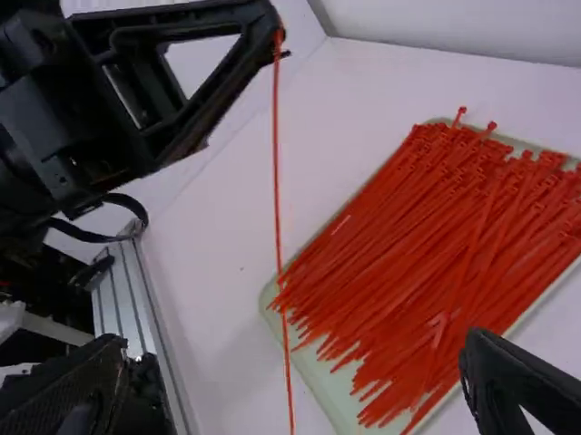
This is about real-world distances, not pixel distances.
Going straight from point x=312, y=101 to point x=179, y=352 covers 53.2 cm.
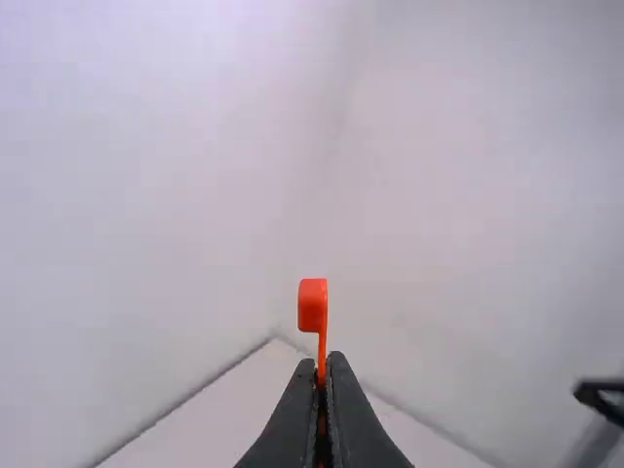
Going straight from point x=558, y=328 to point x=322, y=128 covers 69.1 cm.
